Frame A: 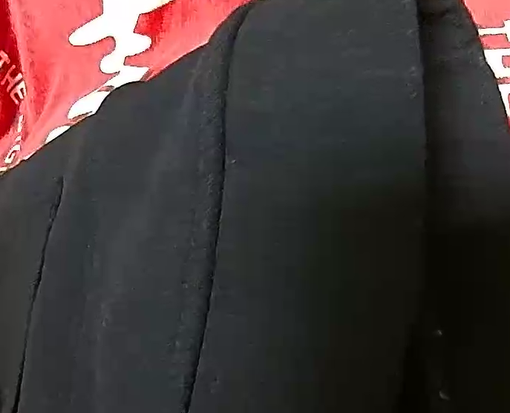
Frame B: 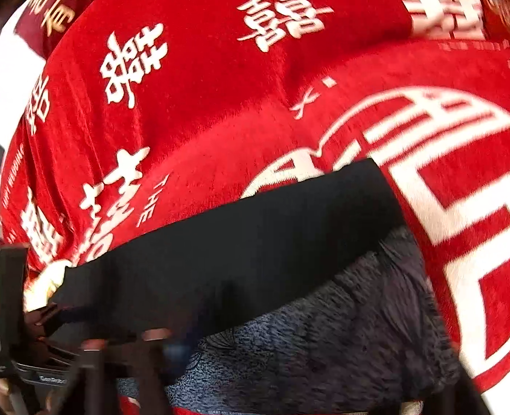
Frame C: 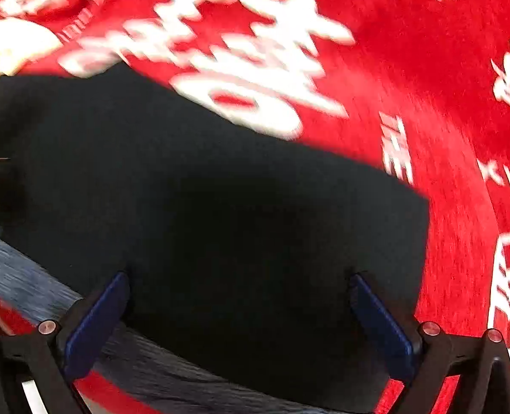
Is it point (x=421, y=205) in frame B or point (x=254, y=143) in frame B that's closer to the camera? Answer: point (x=421, y=205) in frame B
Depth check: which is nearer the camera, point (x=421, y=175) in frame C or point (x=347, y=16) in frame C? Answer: point (x=421, y=175) in frame C
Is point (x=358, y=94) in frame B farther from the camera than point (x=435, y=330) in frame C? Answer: yes
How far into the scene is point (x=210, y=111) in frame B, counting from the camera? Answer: 0.409m
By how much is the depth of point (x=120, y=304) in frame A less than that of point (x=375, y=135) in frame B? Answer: 0.085m
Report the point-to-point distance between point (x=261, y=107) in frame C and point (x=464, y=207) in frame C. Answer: 0.235m
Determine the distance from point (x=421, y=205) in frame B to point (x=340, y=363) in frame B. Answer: 0.109m
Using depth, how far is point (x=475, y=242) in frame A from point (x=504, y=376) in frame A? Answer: 0.023m
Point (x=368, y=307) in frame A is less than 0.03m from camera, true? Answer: no
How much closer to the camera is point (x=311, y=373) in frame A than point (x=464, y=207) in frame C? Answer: 0.150m
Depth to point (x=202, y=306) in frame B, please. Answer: 0.142m
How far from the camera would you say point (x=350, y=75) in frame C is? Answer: 0.303m
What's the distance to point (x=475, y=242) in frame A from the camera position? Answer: 0.073m
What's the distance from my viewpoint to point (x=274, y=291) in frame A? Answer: 0.074m
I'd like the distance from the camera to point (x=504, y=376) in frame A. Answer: 0.064m
